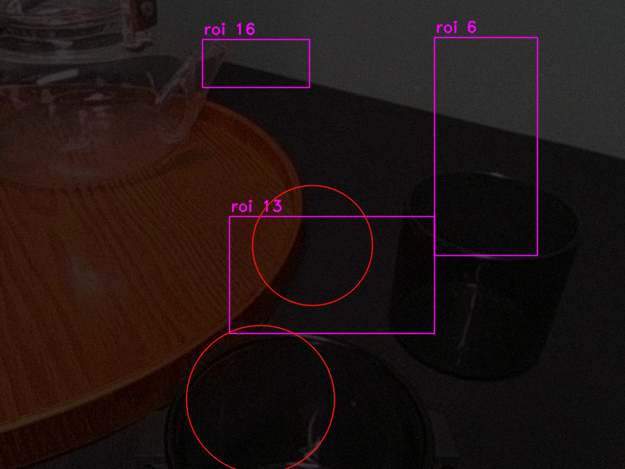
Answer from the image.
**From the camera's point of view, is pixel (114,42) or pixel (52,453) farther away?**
pixel (114,42)

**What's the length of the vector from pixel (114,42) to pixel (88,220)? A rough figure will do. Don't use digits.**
ninety-seven millimetres

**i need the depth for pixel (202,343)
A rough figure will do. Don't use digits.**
two hundred forty millimetres

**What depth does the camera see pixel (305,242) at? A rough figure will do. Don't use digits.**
three hundred thirty-two millimetres

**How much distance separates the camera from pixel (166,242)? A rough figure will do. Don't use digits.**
three hundred twenty millimetres

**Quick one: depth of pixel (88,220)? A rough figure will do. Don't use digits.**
three hundred thirty-four millimetres

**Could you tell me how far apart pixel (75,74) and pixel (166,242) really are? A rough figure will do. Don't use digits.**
one hundred two millimetres

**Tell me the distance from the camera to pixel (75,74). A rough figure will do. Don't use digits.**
three hundred twenty-seven millimetres

